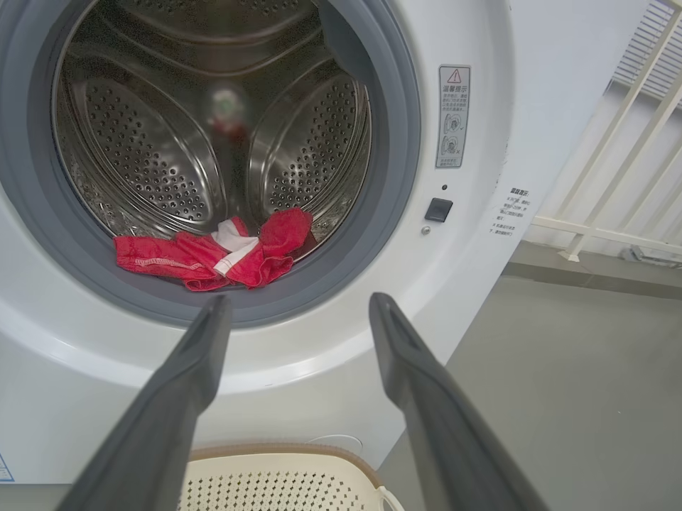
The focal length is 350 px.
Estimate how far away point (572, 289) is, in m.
1.339
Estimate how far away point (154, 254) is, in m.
0.365
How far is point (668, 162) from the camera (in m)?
1.294
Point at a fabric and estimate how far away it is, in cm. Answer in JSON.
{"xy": [224, 257], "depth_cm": 40.3}
